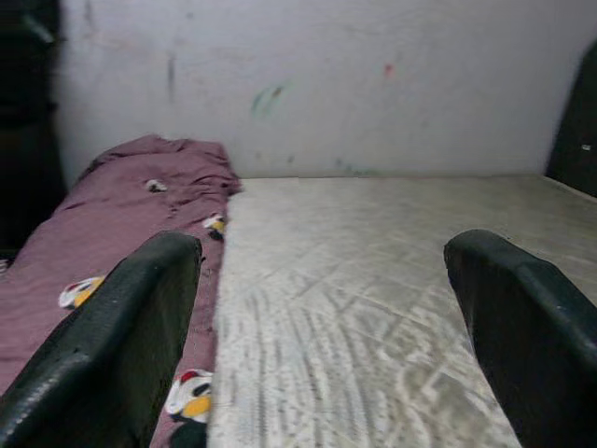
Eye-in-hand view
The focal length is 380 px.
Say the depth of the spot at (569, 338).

61 mm

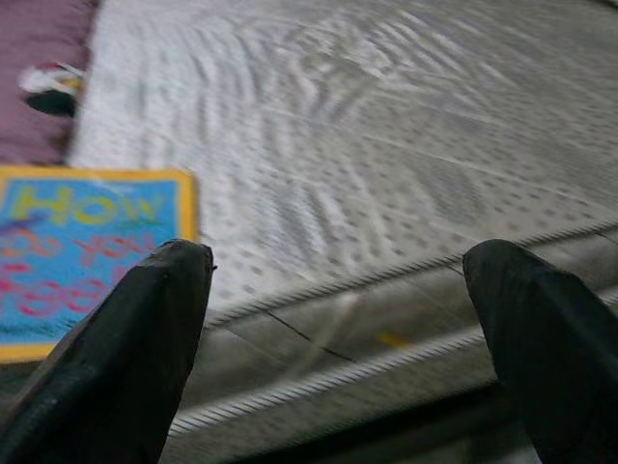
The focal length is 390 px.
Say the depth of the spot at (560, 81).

534 mm

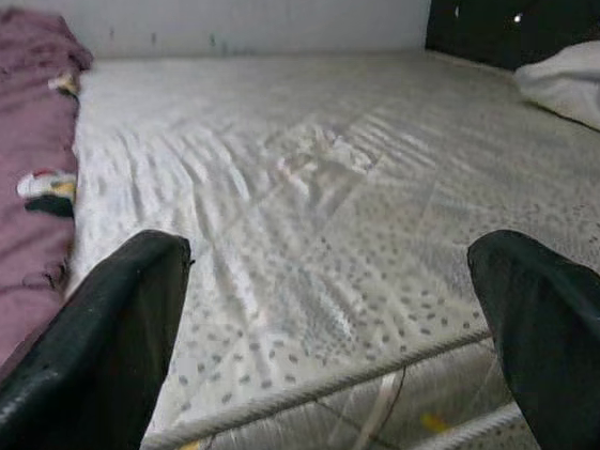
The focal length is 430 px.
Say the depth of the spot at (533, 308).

79 mm

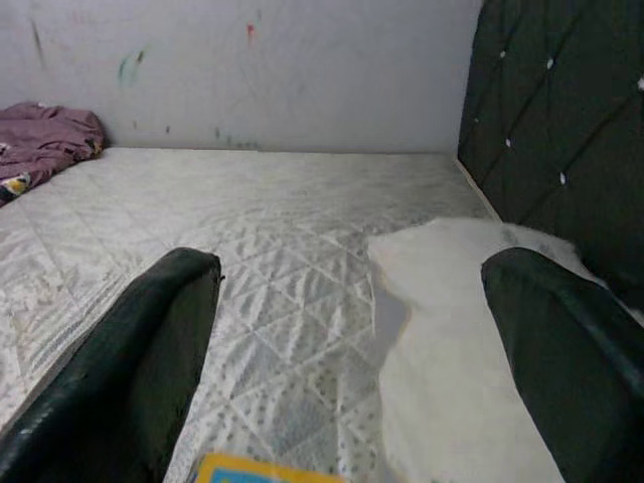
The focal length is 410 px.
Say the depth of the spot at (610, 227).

565 mm

